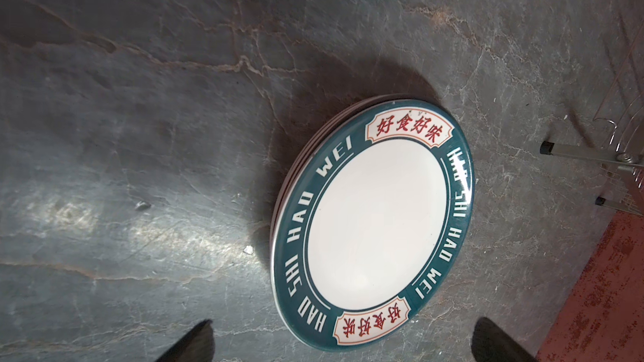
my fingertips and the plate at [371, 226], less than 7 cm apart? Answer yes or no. No
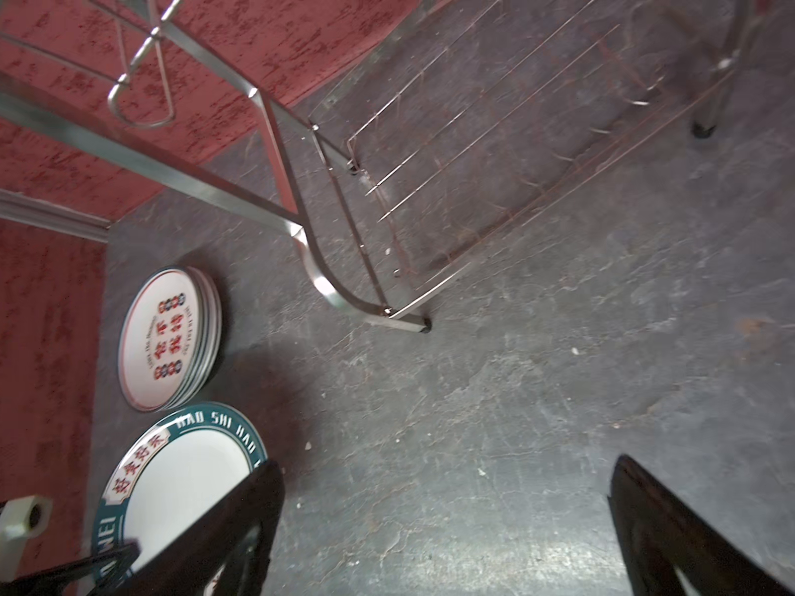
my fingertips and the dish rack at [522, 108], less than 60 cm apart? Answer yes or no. Yes
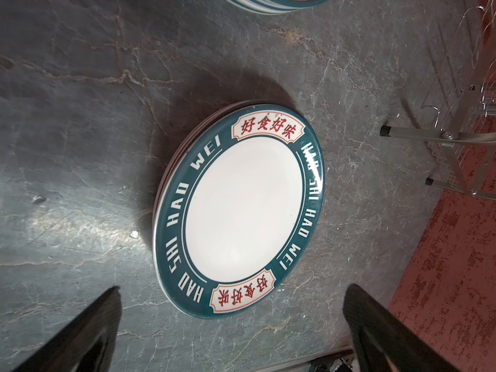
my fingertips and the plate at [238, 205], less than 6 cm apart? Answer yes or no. No
